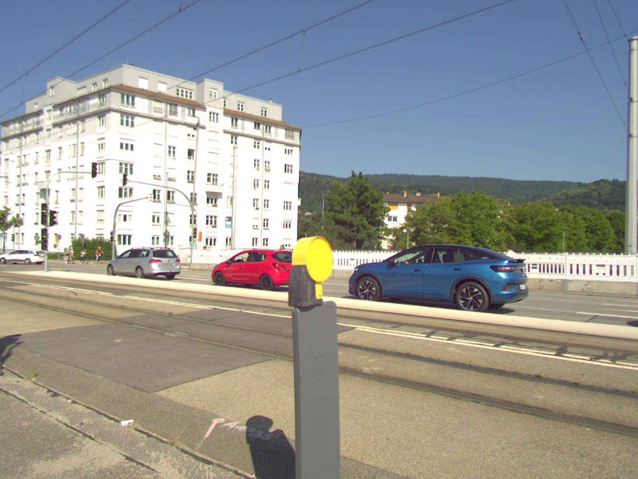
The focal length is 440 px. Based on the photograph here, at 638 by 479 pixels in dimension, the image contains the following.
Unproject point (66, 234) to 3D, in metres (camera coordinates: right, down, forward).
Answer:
(-32.83, -0.58, 55.00)

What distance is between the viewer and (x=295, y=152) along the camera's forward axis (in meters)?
69.0

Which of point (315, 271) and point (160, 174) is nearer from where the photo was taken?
point (315, 271)

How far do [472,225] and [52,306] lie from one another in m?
57.3

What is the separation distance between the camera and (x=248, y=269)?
1560cm

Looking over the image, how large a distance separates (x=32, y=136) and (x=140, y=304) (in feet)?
212

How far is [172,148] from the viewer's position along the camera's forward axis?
55417mm

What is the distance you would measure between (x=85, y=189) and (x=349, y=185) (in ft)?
107

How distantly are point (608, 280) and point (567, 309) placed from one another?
5.87m

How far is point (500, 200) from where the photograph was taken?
73.2 metres

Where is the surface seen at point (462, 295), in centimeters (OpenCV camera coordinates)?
(338, 128, 1073)

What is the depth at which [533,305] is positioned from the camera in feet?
41.4

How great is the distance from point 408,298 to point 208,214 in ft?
166

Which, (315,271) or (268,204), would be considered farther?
(268,204)

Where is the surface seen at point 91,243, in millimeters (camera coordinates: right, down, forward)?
(-26403, 449, 49353)

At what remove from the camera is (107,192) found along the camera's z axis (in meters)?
50.4

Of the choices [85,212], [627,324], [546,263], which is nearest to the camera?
[627,324]

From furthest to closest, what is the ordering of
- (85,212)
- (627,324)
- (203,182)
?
(203,182)
(85,212)
(627,324)

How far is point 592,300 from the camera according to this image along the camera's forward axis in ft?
47.3

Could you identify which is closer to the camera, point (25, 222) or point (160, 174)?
point (160, 174)

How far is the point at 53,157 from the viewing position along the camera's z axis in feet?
187

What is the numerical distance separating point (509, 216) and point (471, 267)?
209ft

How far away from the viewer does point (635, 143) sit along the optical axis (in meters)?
18.3
